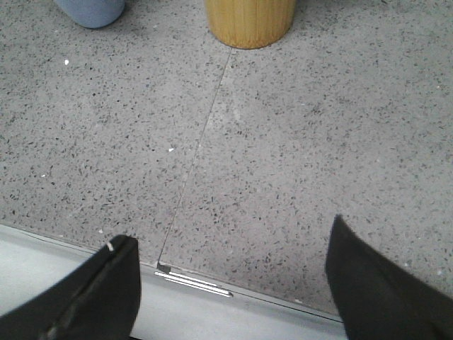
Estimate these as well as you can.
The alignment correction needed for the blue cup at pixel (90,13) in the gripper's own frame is 12.5 centimeters left and 8.4 centimeters up.
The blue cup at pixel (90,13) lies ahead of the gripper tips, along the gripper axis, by 24.4 centimeters.
